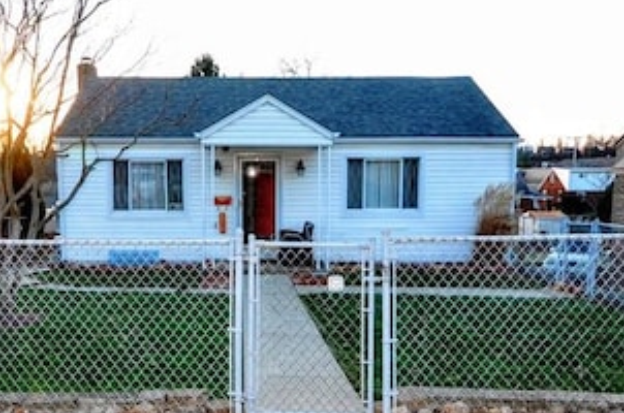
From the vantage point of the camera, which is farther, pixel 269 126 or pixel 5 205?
pixel 269 126

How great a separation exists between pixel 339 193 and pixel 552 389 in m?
9.21

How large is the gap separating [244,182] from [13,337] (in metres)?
8.44

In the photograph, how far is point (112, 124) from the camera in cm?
1384

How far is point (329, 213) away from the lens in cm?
1435

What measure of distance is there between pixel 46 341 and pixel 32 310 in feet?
5.22

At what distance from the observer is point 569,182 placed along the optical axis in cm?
3723

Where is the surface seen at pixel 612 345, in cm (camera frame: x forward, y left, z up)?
(741, -360, -172)

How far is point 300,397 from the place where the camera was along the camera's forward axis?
5092 millimetres

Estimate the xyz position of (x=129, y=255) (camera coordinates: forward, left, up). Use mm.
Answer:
(13270, 4384, -1165)

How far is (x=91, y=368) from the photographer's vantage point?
567 centimetres

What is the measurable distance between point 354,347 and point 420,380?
4.38 ft

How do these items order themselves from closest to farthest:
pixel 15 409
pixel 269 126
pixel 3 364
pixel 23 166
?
1. pixel 15 409
2. pixel 3 364
3. pixel 269 126
4. pixel 23 166

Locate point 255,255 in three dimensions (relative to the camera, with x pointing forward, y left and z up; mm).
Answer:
(4720, 489, -408)

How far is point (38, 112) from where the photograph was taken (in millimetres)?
7335

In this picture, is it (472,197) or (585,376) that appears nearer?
(585,376)

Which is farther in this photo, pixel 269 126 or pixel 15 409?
pixel 269 126

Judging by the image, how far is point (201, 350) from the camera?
6.57 m

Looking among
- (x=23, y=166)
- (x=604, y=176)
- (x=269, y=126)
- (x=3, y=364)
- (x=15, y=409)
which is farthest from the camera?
(x=604, y=176)

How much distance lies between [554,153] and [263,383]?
6356 cm

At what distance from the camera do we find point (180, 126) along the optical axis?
1398 cm

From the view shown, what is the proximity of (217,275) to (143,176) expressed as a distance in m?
3.61

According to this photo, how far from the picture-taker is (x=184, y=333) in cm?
722
